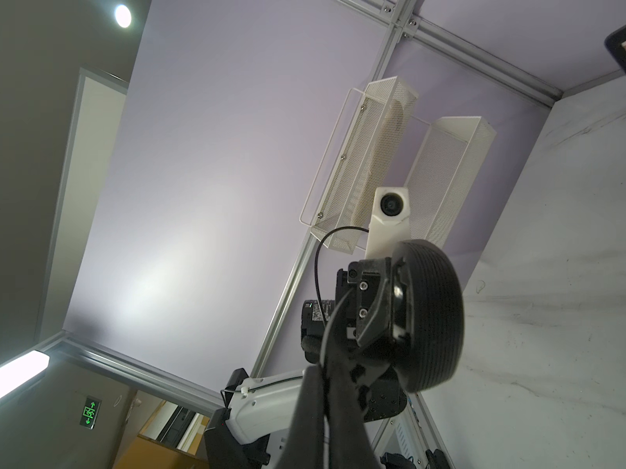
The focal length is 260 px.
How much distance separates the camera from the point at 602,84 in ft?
1.502

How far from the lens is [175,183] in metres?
0.679

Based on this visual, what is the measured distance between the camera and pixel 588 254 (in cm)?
37.9

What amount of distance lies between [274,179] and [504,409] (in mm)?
619

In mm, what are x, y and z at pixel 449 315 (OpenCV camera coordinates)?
(54, 30, 103)

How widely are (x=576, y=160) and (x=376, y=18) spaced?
487mm

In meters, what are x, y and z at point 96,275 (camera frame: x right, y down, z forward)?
(-0.582, 0.103, 0.735)

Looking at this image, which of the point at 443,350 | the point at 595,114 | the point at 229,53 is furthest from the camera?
the point at 229,53

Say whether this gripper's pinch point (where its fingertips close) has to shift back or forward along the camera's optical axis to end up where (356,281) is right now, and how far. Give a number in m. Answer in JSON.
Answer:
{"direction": "forward", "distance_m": 0.142}

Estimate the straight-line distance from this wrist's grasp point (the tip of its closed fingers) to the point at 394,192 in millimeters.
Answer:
194

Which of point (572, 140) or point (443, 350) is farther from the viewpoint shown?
point (572, 140)

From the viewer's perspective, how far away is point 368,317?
0.643 feet

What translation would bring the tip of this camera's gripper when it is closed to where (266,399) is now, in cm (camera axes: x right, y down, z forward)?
(-6.7, 15.9, 26.7)

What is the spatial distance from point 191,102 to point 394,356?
711mm

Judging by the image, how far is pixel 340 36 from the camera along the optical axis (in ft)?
1.955

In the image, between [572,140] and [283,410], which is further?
[572,140]

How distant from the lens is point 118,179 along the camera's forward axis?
687 millimetres

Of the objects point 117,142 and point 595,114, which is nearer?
point 595,114

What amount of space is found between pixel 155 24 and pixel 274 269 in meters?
0.609

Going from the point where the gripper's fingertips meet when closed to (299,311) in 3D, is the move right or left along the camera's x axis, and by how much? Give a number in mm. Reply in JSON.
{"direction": "left", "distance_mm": 41}

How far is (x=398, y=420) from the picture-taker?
696mm

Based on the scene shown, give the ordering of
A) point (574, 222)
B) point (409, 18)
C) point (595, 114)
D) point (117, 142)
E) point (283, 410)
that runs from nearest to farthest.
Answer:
point (283, 410) → point (574, 222) → point (595, 114) → point (409, 18) → point (117, 142)

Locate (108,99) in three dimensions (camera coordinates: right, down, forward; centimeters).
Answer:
(-61.7, -38.2, 81.4)

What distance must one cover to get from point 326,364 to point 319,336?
0.204m

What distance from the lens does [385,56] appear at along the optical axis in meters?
0.590

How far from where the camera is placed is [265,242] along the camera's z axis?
0.689 metres

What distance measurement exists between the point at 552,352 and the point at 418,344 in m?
0.442
